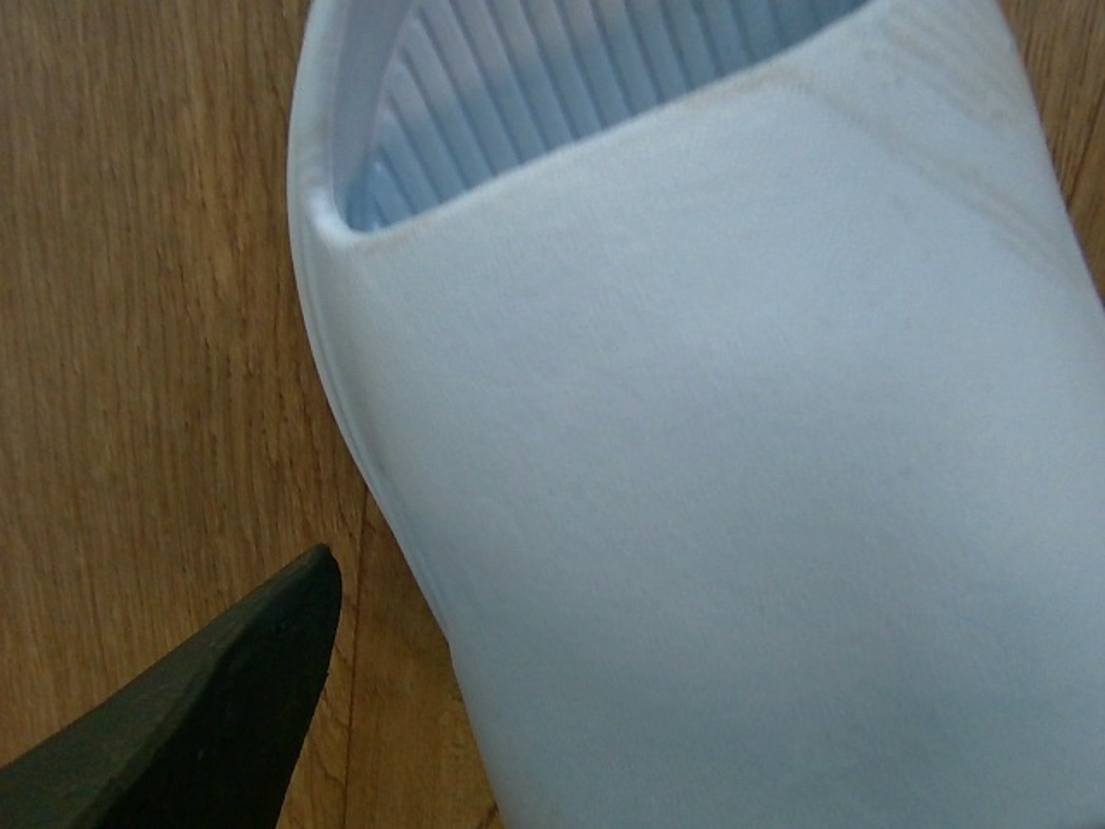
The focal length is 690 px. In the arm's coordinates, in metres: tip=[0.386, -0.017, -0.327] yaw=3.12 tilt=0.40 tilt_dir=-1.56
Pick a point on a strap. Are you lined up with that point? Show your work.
Strap: pixel (726, 486)
Where the gripper would land: (611, 569)
Offset right in the picture ≈ 0.008 m
Offset up in the picture ≈ 0.020 m
Picture right, in the arm's axes = (cos(yaw), sin(yaw)) = (cos(3.12), sin(3.12)) = (-1.000, 0.022)
Picture up, in the arm's axes = (-sin(yaw), cos(yaw)) = (-0.022, -1.000)
Move = offset right * picture right + offset up * picture up = 0.008 * (-1.000, 0.022) + 0.020 * (-0.022, -1.000) = (-0.008, -0.020) m
New position = tip + move = (0.386, -0.017) + (-0.008, -0.020) = (0.378, -0.037) m
Distance to move = sqrt((-0.008)^2 + (-0.020)^2) = 0.022 m
Lined up (within 0.02 m)? 0.022 >= 0.02, so no
